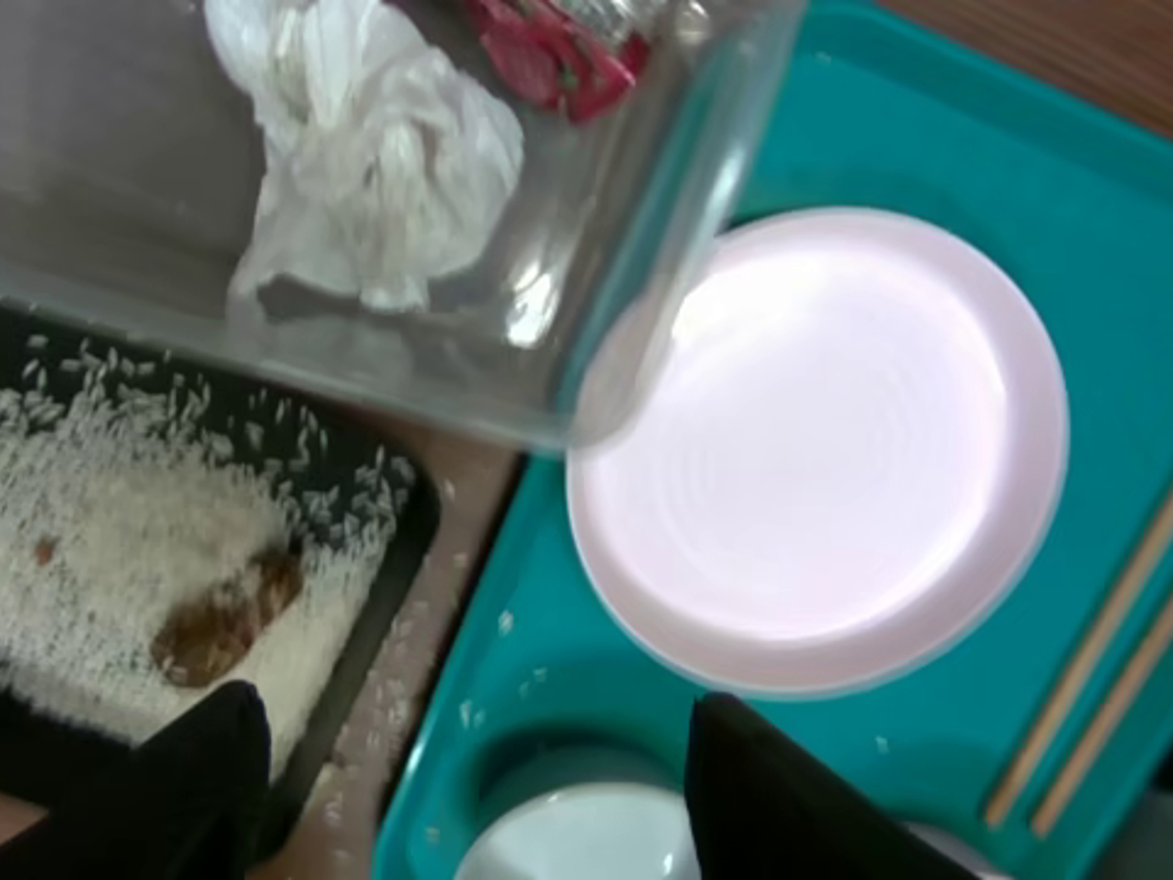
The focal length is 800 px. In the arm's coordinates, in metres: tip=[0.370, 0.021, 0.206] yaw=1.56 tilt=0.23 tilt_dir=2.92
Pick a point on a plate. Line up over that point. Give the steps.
Plate: pixel (812, 502)
Going straight down, the gripper lands at: (451, 404)
Gap right in the picture: about 0.142 m
Gap up in the picture: about -0.039 m
Picture right, in the arm's axes = (cos(yaw), sin(yaw)) = (cos(1.56), sin(1.56)) = (0.011, 1.000)
Picture up, in the arm's axes = (-sin(yaw), cos(yaw)) = (-1.000, 0.011)
Move = gap right * picture right + gap up * picture up = 0.142 * (0.011, 1.000) + (-0.039) * (-1.000, 0.011) = (0.041, 0.142) m
Goal = tip + move = (0.370, 0.021) + (0.041, 0.142) = (0.411, 0.163) m
Distance to move = sqrt(0.041^2 + 0.142^2) = 0.148 m
Lined up before the move (within 0.02 m)? 0.148 >= 0.02, so no
